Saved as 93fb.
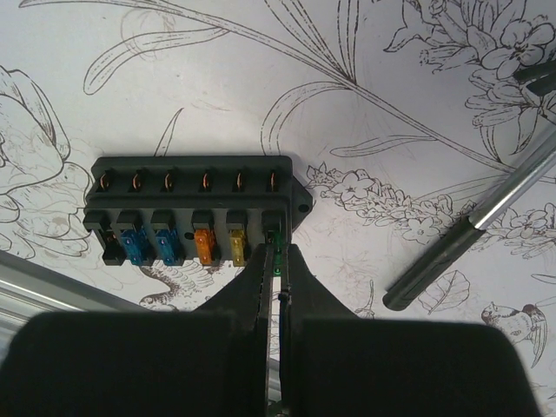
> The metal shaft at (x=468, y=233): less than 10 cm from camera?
No.
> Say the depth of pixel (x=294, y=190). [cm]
16.5 cm.
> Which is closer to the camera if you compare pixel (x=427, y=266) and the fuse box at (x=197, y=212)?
The fuse box at (x=197, y=212).
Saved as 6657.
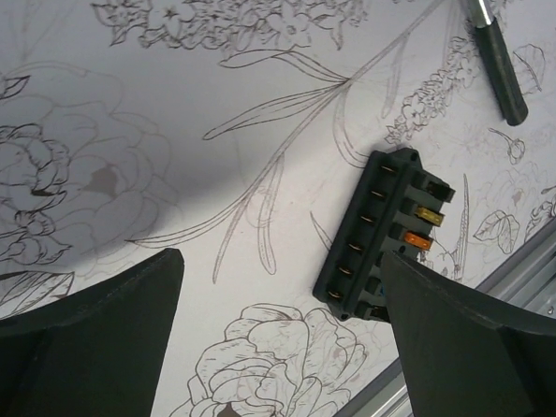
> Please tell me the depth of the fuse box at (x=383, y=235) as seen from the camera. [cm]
20.0 cm.
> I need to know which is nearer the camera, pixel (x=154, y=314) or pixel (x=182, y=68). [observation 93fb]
Pixel (x=154, y=314).
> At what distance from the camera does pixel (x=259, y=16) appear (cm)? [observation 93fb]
12.2 cm.
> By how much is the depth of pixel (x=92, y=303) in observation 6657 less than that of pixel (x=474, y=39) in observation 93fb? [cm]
3.6 cm.
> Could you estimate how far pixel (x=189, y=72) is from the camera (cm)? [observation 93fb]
13.6 cm.
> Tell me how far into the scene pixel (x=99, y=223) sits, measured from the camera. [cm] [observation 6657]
15.4 cm.
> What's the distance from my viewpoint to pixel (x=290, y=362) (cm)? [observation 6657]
22.9 cm.
